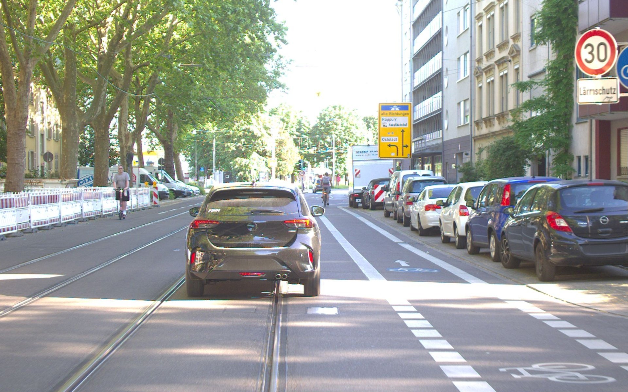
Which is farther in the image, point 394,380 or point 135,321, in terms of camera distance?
point 135,321

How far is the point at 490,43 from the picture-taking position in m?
61.9

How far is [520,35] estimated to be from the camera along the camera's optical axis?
53.2m

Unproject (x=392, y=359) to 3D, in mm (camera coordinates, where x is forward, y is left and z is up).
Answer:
(9310, -668, -1384)

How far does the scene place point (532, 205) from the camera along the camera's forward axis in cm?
1790

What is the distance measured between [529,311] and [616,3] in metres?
23.8

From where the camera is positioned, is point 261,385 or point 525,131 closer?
point 261,385

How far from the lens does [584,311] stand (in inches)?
504

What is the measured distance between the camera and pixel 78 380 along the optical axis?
8.40 m

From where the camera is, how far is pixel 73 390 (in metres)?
8.01

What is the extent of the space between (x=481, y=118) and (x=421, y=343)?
5427cm

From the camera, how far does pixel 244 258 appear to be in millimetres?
13156

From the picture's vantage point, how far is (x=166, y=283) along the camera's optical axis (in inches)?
624

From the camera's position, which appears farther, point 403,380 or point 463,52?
point 463,52

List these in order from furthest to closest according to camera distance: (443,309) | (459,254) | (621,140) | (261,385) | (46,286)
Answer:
1. (621,140)
2. (459,254)
3. (46,286)
4. (443,309)
5. (261,385)

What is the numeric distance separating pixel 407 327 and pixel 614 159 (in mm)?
28059

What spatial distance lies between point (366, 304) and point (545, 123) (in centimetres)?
2884

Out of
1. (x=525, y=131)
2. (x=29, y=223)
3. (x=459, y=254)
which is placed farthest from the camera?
(x=525, y=131)

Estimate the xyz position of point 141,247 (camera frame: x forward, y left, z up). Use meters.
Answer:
(23.83, 3.62, -1.17)

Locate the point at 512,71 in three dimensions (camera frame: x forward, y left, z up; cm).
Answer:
(5476, -981, 586)

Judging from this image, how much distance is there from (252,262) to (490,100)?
50.2 metres

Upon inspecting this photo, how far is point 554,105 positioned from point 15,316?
31.9 meters

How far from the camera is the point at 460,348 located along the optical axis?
32.7ft
